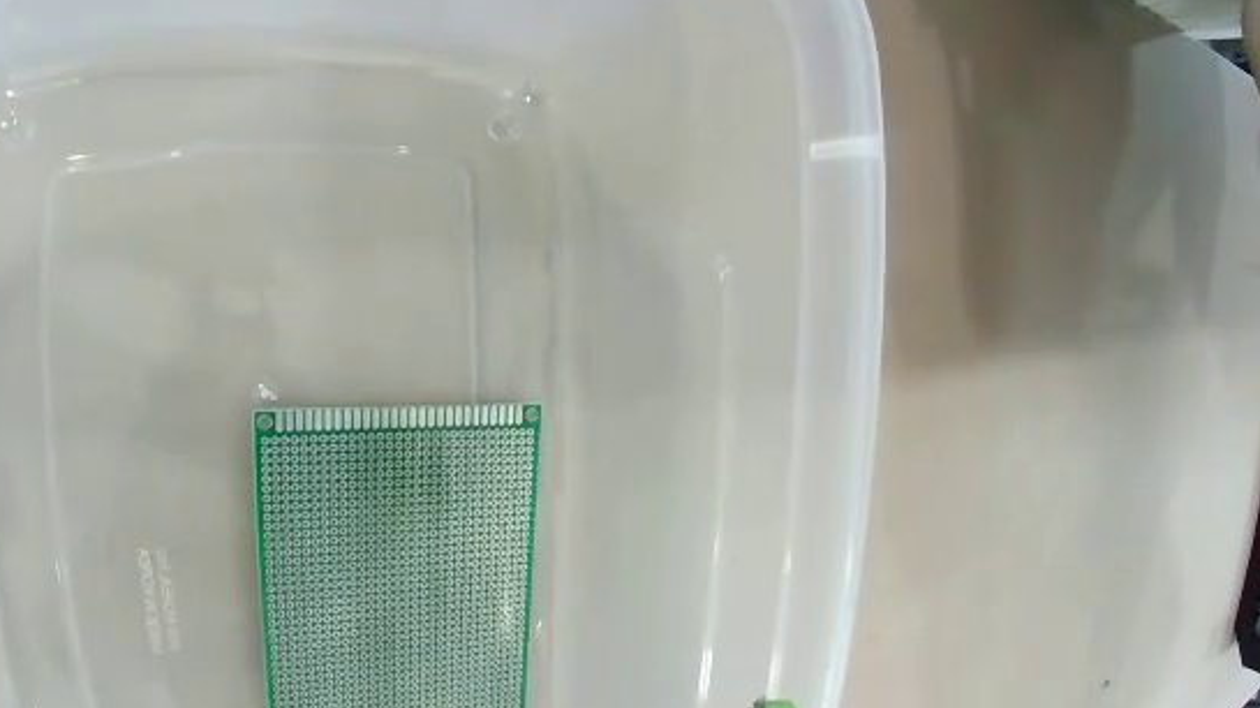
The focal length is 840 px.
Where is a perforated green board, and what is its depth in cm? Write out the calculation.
Location: (401, 593)
Opposite edges: (259, 603), (532, 598)
Apparent span = sqrt((532 - 259)**2 + (603 - 598)**2) = 273 px
True span ~ 8.1 cm
Depth = focal length * true span / apparent span = 840 * 8.1 / 273 = 24.9 cm
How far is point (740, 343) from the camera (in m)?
0.182
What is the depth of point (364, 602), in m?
0.233
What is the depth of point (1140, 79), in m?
0.326
